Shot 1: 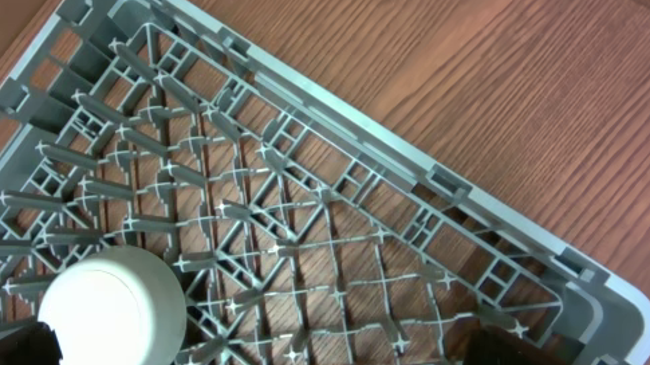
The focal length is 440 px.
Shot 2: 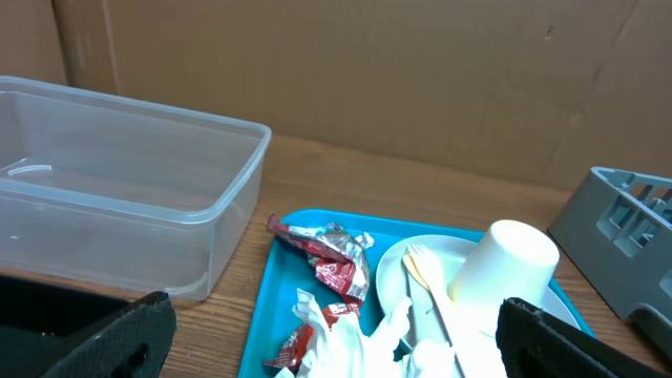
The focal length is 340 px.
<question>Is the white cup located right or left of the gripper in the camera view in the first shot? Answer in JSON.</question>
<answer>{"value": "left"}</answer>
